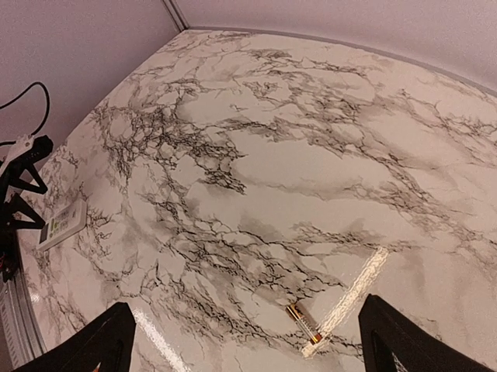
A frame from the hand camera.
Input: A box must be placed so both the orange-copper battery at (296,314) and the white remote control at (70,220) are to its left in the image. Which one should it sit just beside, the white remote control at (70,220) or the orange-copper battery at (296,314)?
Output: the orange-copper battery
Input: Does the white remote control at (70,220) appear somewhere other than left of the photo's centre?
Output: no
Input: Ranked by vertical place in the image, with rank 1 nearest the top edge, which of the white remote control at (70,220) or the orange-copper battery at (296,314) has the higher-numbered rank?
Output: the orange-copper battery
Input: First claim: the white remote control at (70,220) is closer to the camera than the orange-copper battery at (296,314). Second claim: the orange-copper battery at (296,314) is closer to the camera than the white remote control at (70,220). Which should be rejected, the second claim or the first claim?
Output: the first claim
